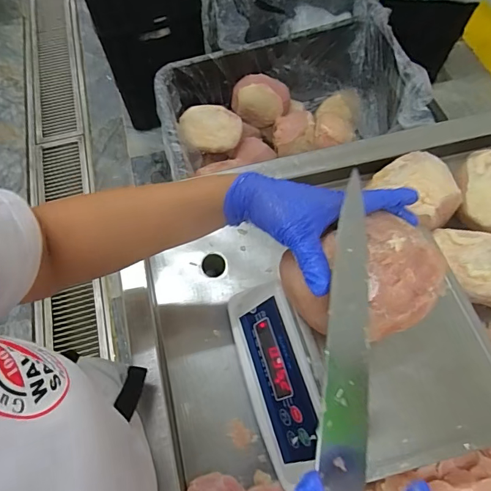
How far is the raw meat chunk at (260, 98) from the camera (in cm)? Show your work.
Opposite edges: (231, 101), (290, 101)
Physical size ≈ 14.0 cm
Size in the image = 290 − 231 = 59 px
Focal length ≈ 410 px
Depth = focal length × physical size ÷ size in the image = 410 × 14.0 ÷ 59 = 97.3 cm
